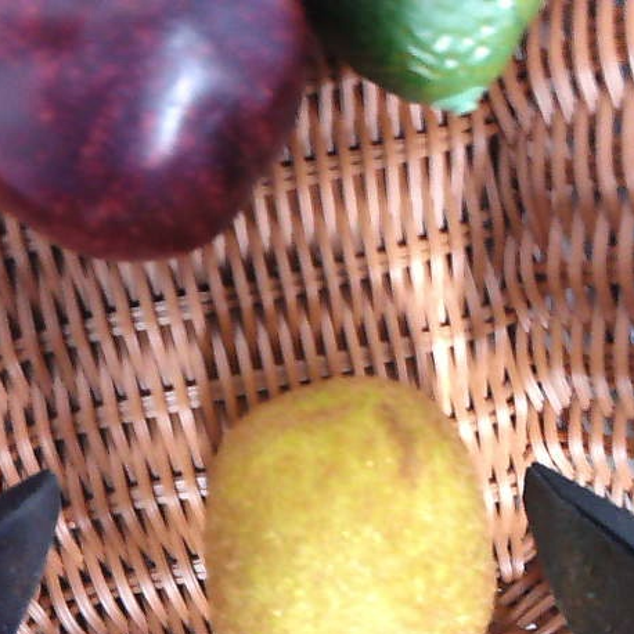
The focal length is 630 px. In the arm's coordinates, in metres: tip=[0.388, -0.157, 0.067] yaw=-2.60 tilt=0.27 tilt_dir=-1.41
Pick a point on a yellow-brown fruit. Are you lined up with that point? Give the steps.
Yellow-brown fruit: at (346, 533)
Spot straight below the gripper: (299, 484)
Gap right in the image ≈ 0.007 m
Gap up in the image ≈ -0.003 m
Image right, in the arm's axes = (cos(yaw), sin(yaw)) = (cos(-2.60), sin(-2.60)) = (-0.857, -0.516)
Image up, in the arm's axes = (-sin(yaw), cos(yaw)) = (0.516, -0.857)
Move = gap right · image right + gap up · image up = 0.007 · (-0.857, -0.516) + (-0.003) · (0.516, -0.857) = (-0.008, -0.001) m
Goal = tip + move = (0.388, -0.157) + (-0.008, -0.001) = (0.380, -0.158) m
Length of the move = √((-0.008)² + (-0.001)²) = 0.008 m
Lined up (within 0.02 m)? 0.008 < 0.02, so yes
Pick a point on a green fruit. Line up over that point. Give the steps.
Green fruit: at (429, 42)
Spot straight below the gripper: (299, 484)
Gap right in the image ≈ 0.021 m
Gap up in the image ≈ 0.078 m
Image right, in the arm's axes = (cos(yaw), sin(yaw)) = (cos(-2.60), sin(-2.60)) = (-0.857, -0.516)
Image up, in the arm's axes = (-sin(yaw), cos(yaw)) = (0.516, -0.857)
Move = gap right · image right + gap up · image up = 0.021 · (-0.857, -0.516) + 0.078 · (0.516, -0.857) = (0.022, -0.078) m
Goal = tip + move = (0.388, -0.157) + (0.022, -0.078) = (0.410, -0.235) m
Length of the move = √(0.022² + (-0.078)²) = 0.081 m
Lined up already (within 0.02 m)? 0.081 ≥ 0.02, so no
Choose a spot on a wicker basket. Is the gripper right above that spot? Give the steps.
Wicker basket: at (395, 277)
Spot straight below the gripper: (299, 484)
Gap right in the image ≈ 0.027 m
Gap up in the image ≈ 0.040 m
Image right, in the arm's axes = (cos(yaw), sin(yaw)) = (cos(-2.60), sin(-2.60)) = (-0.857, -0.516)
Image up, in the arm's axes = (-sin(yaw), cos(yaw)) = (0.516, -0.857)
Move = gap right · image right + gap up · image up = 0.027 · (-0.857, -0.516) + 0.040 · (0.516, -0.857) = (-0.002, -0.048) m
Goal = tip + move = (0.388, -0.157) + (-0.002, -0.048) = (0.386, -0.205) m
Length of the move = √((-0.002)² + (-0.048)²) = 0.048 m
Lined up (within 0.02 m)? 0.048 ≥ 0.02, so no
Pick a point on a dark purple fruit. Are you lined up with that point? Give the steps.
Dark purple fruit: at (104, 111)
Spot straight below the gripper: (299, 484)
Gap right in the image ≈ -0.029 m
Gap up in the image ≈ 0.063 m
Image right, in the arm's axes = (cos(yaw), sin(yaw)) = (cos(-2.60), sin(-2.60)) = (-0.857, -0.516)
Image up, in the arm's axes = (-sin(yaw), cos(yaw)) = (0.516, -0.857)
Move = gap right · image right + gap up · image up = -0.029 · (-0.857, -0.516) + 0.063 · (0.516, -0.857) = (0.057, -0.039) m
Goal = tip + move = (0.388, -0.157) + (0.057, -0.039) = (0.445, -0.196) m
Length of the move = √(0.057² + (-0.039)²) = 0.069 m
Lined up (within 0.02 m)? 0.069 ≥ 0.02, so no
